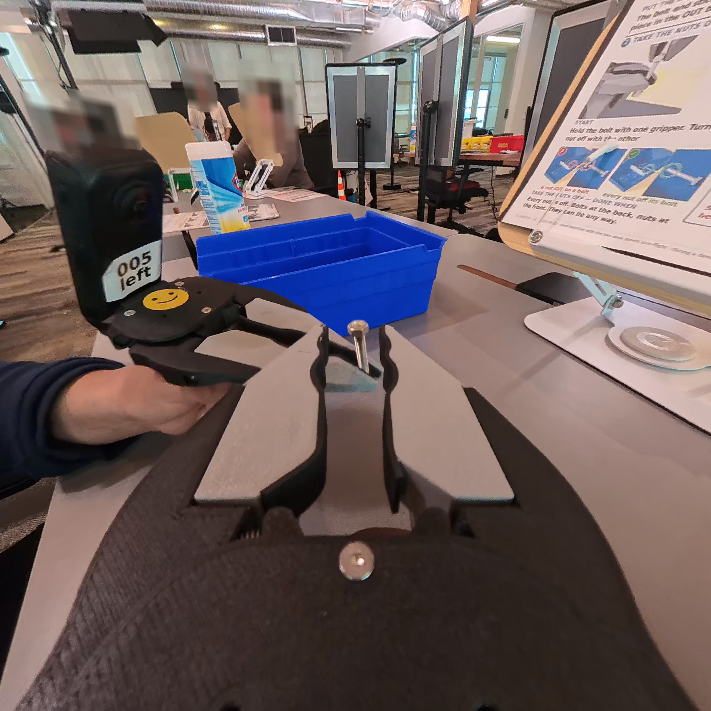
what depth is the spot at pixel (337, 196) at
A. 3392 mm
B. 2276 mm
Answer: B
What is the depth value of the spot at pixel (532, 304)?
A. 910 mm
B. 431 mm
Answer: B
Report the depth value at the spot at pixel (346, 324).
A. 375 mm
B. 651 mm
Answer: A
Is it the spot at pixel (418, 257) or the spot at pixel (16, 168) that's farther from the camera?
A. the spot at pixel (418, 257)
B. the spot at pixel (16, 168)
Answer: B
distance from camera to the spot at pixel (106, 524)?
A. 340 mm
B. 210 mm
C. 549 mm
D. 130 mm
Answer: B
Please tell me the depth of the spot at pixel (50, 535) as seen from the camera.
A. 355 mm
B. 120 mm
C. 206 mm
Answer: C
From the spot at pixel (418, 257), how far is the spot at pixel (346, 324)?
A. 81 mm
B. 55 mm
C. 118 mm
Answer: C
